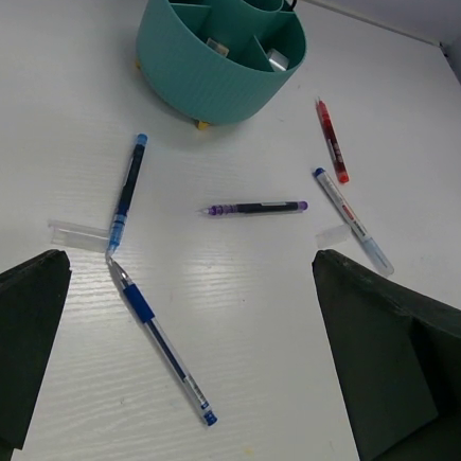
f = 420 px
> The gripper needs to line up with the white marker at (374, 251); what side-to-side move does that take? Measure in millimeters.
right 183mm
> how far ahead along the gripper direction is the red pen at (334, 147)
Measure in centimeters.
28.1cm
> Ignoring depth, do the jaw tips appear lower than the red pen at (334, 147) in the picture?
yes
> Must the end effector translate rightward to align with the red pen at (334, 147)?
yes
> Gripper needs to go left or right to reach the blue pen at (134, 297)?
left
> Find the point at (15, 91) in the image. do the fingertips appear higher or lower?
lower
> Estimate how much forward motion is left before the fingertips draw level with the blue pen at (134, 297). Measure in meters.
0.058m
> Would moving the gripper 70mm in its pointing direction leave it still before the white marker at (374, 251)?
yes
